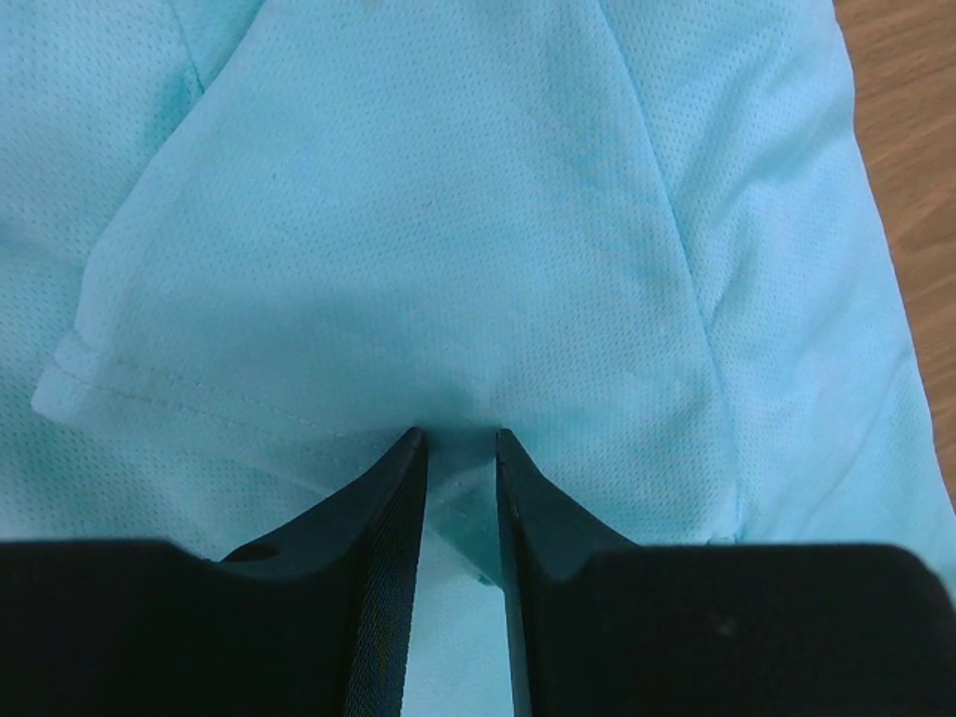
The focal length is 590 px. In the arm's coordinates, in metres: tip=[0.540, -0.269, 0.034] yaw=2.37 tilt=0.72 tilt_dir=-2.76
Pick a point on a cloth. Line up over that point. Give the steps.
Cloth: at (306, 230)
Going straight down, the gripper lands at: (456, 438)
Error right in the image ≈ -0.033 m
Error up in the image ≈ 0.051 m
Image right, in the arm's axes = (cos(yaw), sin(yaw)) = (cos(2.37), sin(2.37)) = (-0.717, 0.697)
Image up, in the arm's axes = (-sin(yaw), cos(yaw)) = (-0.697, -0.717)
Move = error right * image right + error up * image up = -0.033 * (-0.717, 0.697) + 0.051 * (-0.697, -0.717) = (-0.012, -0.060) m
New position = tip + move = (0.540, -0.269) + (-0.012, -0.060) = (0.528, -0.329) m
Distance to move = sqrt((-0.012)^2 + (-0.060)^2) = 0.061 m
Lined up to begin with (within 0.02 m)? 0.061 >= 0.02, so no
